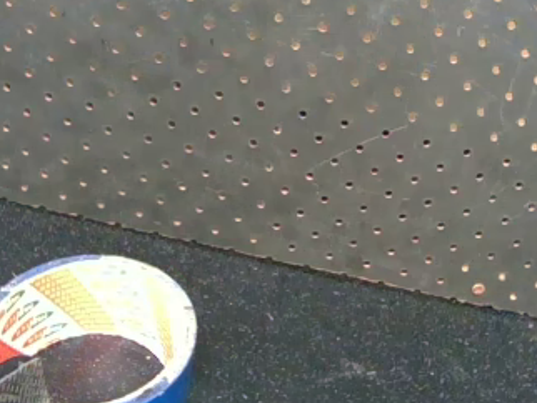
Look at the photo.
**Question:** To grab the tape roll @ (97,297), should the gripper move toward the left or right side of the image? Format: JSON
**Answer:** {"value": "left"}

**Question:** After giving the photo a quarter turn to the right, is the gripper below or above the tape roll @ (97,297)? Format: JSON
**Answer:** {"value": "below"}

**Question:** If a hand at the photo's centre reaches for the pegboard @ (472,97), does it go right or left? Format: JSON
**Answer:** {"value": "right"}

